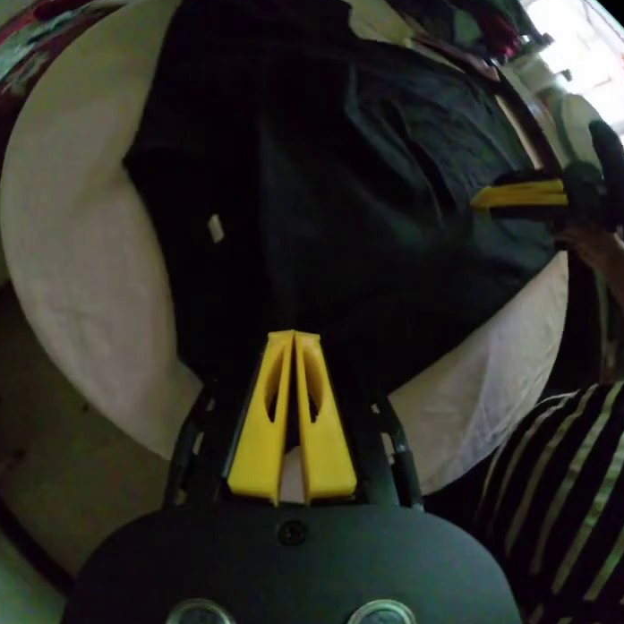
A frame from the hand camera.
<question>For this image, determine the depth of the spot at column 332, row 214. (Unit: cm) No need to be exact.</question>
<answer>21 centimeters.</answer>
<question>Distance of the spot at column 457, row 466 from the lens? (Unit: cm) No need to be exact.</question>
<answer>25 centimeters.</answer>
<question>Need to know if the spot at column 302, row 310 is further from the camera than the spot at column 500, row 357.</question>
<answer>No.</answer>
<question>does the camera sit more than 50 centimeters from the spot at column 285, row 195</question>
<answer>No.</answer>
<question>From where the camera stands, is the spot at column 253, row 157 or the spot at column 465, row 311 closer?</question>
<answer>The spot at column 253, row 157.</answer>
